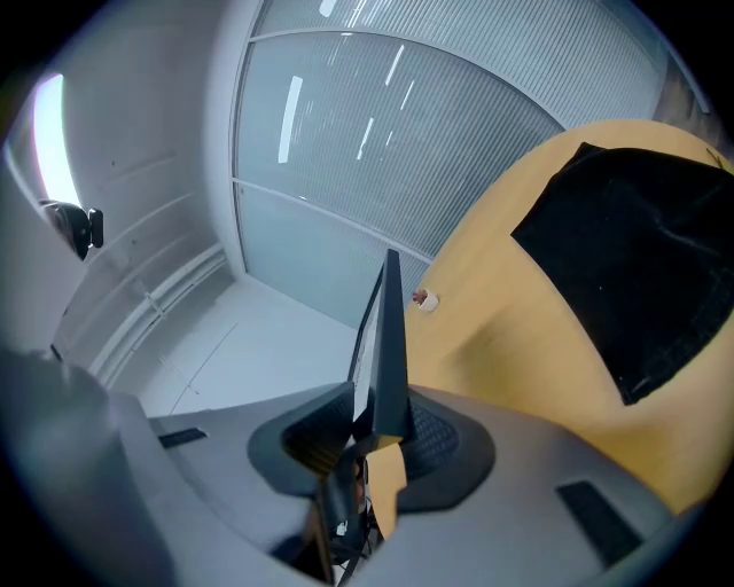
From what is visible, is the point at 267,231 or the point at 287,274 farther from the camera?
the point at 287,274

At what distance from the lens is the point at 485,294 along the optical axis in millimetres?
320

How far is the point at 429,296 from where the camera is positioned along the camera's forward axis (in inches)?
20.45

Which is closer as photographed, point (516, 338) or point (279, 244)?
point (516, 338)

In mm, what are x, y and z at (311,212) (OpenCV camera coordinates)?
(-413, -601, 1139)

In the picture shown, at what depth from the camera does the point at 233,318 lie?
64.54 inches

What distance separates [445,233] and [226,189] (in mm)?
1830

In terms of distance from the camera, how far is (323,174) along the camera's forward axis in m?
0.942

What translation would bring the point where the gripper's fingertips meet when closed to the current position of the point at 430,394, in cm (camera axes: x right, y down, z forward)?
(4.2, 0.2, -1.9)

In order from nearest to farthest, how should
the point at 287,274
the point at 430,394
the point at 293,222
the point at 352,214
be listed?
the point at 430,394
the point at 352,214
the point at 293,222
the point at 287,274

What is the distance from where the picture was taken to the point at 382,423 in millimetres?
79

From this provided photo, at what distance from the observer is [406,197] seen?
91.1 cm

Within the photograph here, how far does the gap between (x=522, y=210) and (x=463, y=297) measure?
0.246 meters

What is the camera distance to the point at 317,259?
1.405 m

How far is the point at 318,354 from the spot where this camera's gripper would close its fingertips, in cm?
170.2

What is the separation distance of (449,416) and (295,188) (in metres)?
1.386

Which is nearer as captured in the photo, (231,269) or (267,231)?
(267,231)

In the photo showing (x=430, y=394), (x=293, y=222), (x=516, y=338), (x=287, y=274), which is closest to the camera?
(x=430, y=394)

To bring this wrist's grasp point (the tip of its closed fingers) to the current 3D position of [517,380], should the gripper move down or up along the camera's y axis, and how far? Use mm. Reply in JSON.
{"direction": "down", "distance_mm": 53}

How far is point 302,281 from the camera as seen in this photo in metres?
1.636

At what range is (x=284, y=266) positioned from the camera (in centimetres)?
157.6

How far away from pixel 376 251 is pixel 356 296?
497mm

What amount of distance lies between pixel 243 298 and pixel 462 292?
7.252ft

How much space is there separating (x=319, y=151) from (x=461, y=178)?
32.72 inches

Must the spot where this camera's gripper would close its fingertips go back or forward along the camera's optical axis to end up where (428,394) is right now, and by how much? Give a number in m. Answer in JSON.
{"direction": "back", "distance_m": 0.019}

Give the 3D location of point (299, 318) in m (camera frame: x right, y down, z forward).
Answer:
(-0.752, 0.237, 1.808)

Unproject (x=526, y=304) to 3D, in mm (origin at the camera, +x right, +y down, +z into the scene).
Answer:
(236, 12, 207)
